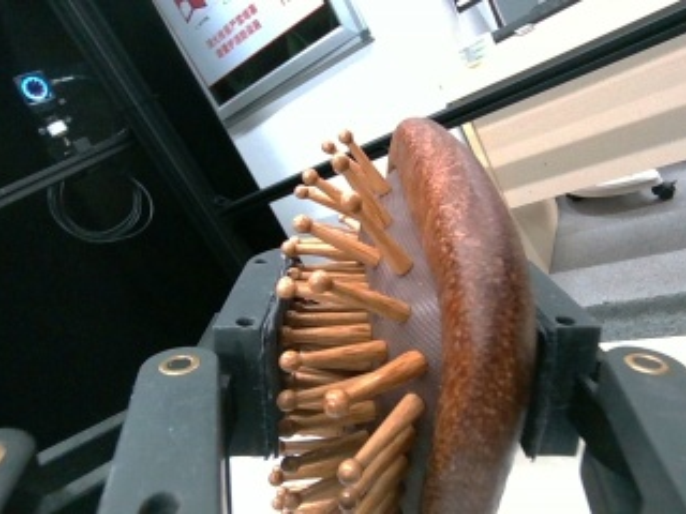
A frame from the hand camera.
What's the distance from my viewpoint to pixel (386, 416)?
approx. 8.0 cm
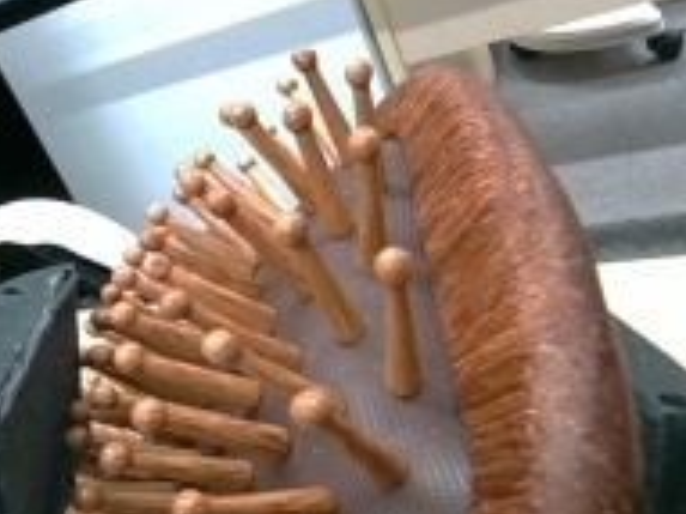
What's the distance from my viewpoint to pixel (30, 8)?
approx. 108.3 cm
